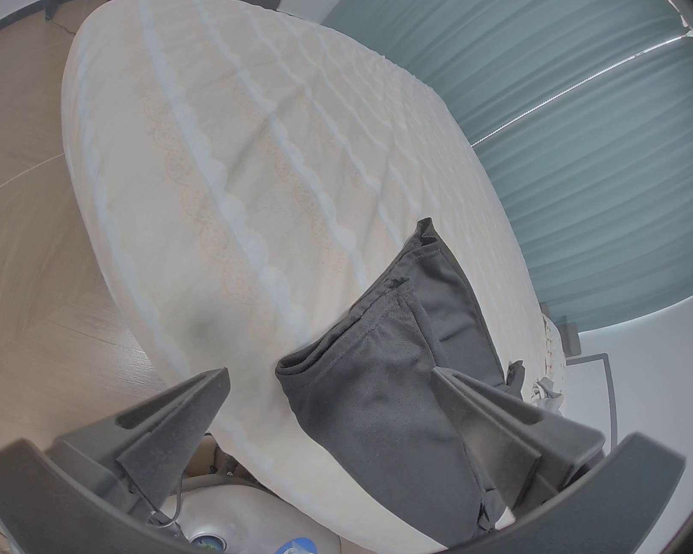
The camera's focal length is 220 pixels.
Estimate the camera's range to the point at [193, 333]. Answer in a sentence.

From the viewpoint of this photo, the point at [193, 333] is 4.0 inches away.

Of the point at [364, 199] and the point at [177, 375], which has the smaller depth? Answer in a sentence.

Comparing the point at [364, 199] with the point at [177, 375], the nearer to the camera is the point at [177, 375].

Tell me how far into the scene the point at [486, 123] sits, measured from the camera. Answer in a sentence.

The camera's distance to the point at [486, 123] comes out to 44.4 inches.

